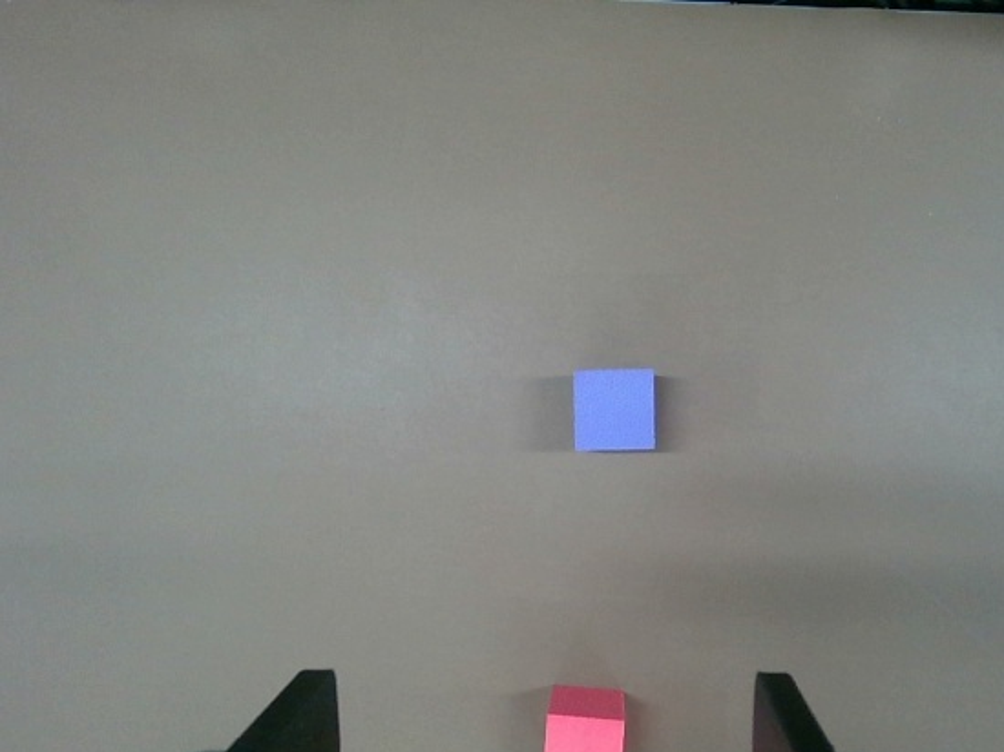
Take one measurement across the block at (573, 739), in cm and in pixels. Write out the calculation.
Physical span ≈ 5.9 cm
Opposite edges: (547, 738), (623, 743)
Apparent span = √((623 - 547)² + (743 - 738)²) = 76 px
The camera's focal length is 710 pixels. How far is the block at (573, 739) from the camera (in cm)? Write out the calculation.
Depth = focal length × physical span / apparent span = 710 × 5.9 / 76 = 55.1 cm
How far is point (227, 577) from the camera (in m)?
0.603
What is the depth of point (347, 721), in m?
0.609
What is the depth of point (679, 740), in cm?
60.4
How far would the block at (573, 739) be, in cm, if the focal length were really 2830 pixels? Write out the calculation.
Depth = focal length × physical span / apparent span = 2830 × 5.9 / 76 = 219.7 cm
